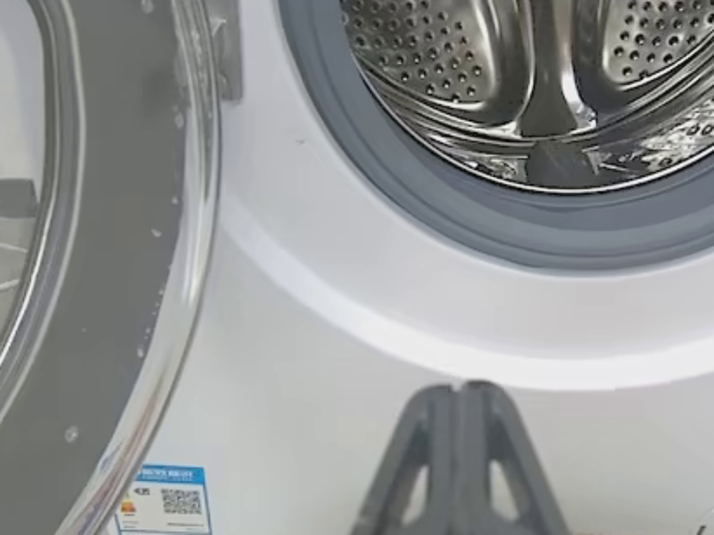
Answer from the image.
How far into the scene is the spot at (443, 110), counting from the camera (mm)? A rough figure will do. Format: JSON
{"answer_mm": 840}

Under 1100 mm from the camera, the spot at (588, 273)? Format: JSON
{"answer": true}

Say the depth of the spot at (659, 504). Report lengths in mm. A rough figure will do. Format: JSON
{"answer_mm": 596}

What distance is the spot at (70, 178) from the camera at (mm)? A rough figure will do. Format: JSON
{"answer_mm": 340}

